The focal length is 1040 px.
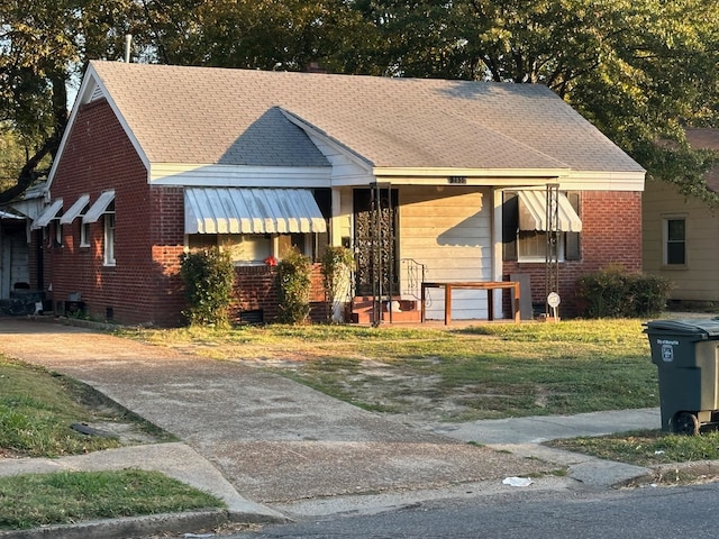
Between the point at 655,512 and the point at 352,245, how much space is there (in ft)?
43.3

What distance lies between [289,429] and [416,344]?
6.74 metres

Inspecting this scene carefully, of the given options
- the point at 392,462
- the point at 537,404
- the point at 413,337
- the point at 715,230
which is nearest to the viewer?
the point at 392,462

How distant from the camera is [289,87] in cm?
2248

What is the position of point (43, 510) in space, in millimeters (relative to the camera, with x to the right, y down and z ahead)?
(-2074, 1580, 6824)

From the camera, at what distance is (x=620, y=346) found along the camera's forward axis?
16266 mm

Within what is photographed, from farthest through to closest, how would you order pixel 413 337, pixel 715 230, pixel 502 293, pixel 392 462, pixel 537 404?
pixel 715 230 → pixel 502 293 → pixel 413 337 → pixel 537 404 → pixel 392 462

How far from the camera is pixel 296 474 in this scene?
8.41 metres

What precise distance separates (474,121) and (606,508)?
15.7 m

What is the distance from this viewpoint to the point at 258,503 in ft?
25.0

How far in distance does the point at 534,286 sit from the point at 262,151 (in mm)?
6285

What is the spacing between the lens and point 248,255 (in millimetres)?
19516

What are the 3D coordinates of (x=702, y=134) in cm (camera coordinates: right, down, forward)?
(948, -374, 2875)

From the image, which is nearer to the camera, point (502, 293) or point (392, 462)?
point (392, 462)

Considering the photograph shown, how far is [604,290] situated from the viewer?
20875 millimetres

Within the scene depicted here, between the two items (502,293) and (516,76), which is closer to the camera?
(502,293)

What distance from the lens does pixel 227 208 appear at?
61.1 ft

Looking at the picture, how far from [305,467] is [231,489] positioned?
0.89 metres

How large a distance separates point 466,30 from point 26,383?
1668cm

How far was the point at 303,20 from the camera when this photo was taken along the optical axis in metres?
29.6

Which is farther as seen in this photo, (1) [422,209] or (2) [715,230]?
(2) [715,230]

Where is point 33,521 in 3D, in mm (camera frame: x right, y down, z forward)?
(-2095, 1619, 6680)

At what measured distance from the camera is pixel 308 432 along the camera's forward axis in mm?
9930
